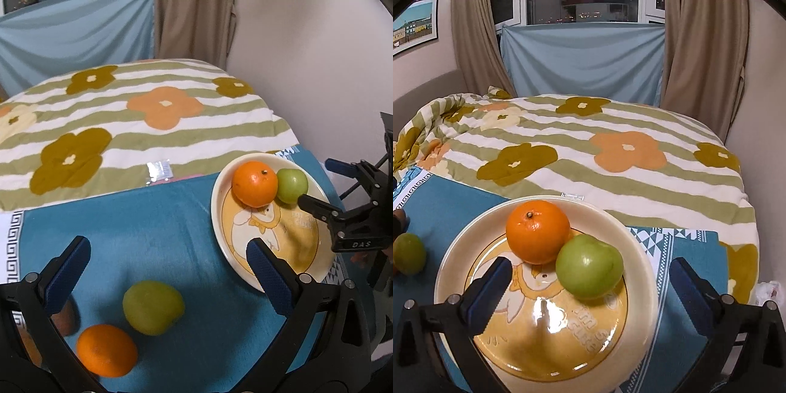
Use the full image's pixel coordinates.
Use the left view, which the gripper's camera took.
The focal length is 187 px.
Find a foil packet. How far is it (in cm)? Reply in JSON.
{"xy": [158, 168], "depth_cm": 50.4}
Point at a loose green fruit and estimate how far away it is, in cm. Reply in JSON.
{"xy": [152, 306], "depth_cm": 12.7}
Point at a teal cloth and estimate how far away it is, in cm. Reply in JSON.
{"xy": [125, 229], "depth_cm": 21.4}
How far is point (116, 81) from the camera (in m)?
0.76
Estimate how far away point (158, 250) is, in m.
0.20
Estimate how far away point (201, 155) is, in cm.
54.7
